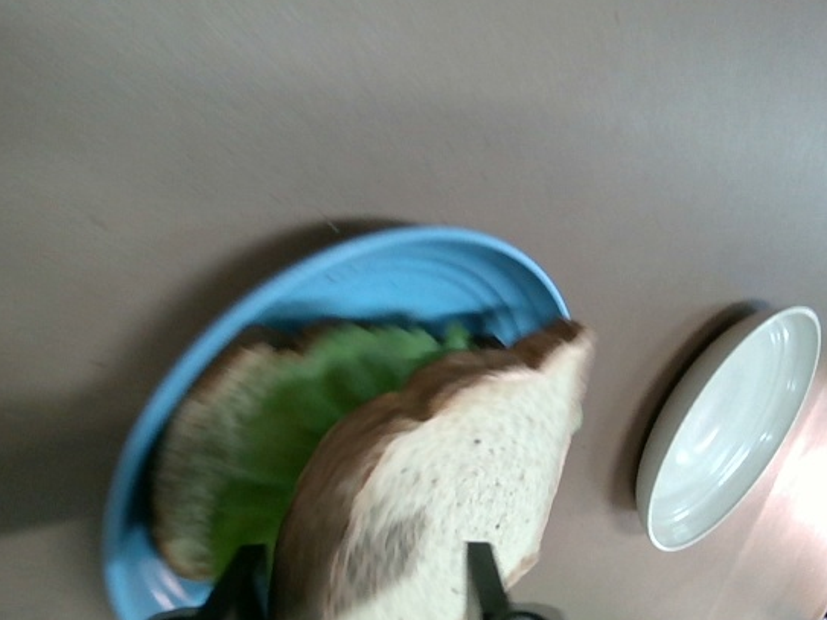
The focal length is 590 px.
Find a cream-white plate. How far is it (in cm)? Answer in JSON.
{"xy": [728, 427], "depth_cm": 46.2}
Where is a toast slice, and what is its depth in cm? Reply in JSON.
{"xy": [204, 466], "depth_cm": 17.5}
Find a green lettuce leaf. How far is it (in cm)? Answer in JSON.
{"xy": [311, 421], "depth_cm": 18.4}
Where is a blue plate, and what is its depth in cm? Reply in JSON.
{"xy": [416, 259], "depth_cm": 20.7}
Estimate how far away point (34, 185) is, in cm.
14.5
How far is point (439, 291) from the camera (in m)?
0.224
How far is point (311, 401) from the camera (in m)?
0.183
